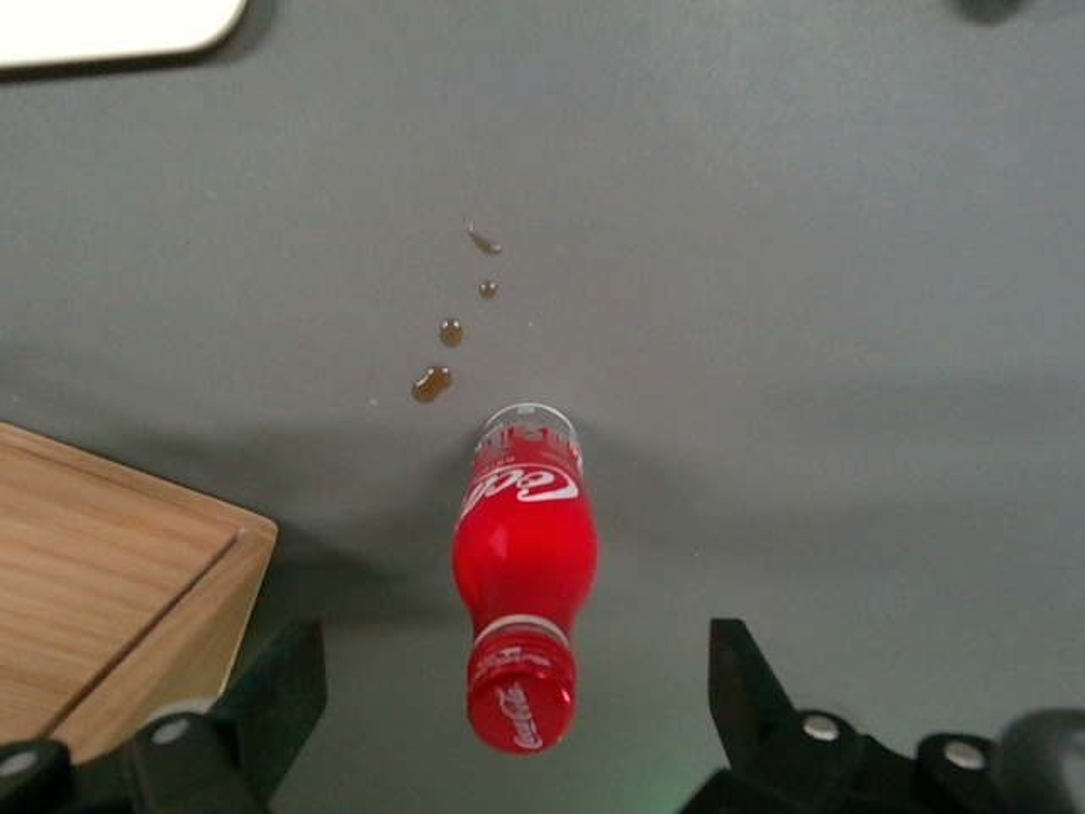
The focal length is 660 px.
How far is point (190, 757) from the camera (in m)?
0.090
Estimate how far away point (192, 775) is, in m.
0.083
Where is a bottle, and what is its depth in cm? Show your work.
Location: (526, 550)
Opposite edges: (455, 578), (592, 578)
Apparent span = 592 - 455 = 137 px
Actual span: about 4.6 cm
Distance = focal length * actual span / apparent span = 660 * 4.6 / 137 = 22.2 cm
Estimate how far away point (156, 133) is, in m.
0.287
